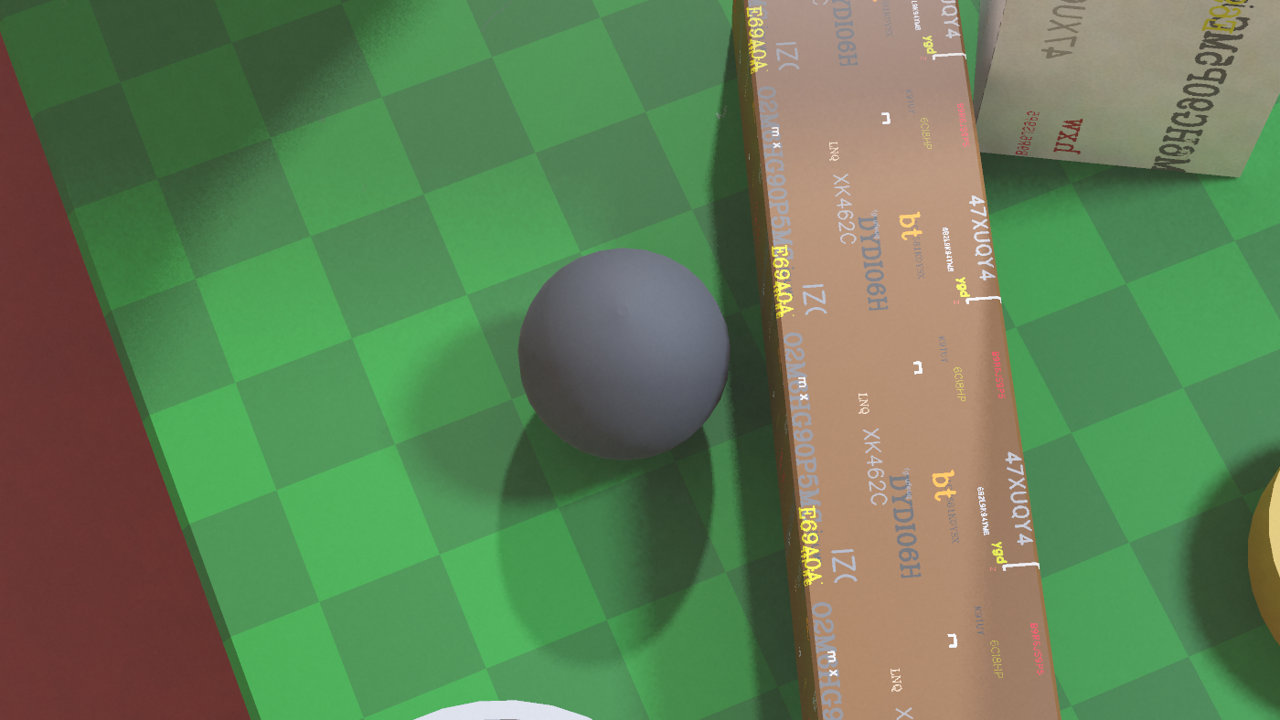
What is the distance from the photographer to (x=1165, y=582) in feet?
1.637

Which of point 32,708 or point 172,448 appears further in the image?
point 32,708

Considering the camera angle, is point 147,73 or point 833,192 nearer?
point 833,192

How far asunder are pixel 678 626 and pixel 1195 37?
0.511 ft

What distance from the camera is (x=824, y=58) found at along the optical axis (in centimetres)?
50.3

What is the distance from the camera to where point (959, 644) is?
454 mm

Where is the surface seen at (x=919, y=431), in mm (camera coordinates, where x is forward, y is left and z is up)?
(471, -53, -14)

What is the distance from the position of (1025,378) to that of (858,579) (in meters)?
0.079

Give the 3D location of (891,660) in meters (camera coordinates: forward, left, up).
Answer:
(0.453, -0.046, -0.055)

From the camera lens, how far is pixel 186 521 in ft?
1.660

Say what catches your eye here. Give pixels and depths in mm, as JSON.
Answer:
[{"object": "ball", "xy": [624, 354], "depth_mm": 475}]

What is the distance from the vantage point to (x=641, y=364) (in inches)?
18.70

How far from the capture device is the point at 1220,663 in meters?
0.492

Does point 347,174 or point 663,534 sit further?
point 347,174

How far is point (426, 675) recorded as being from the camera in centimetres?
49.2

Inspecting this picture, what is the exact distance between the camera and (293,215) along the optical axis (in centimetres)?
53.3

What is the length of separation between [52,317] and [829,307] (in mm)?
894

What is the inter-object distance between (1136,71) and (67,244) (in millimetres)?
918
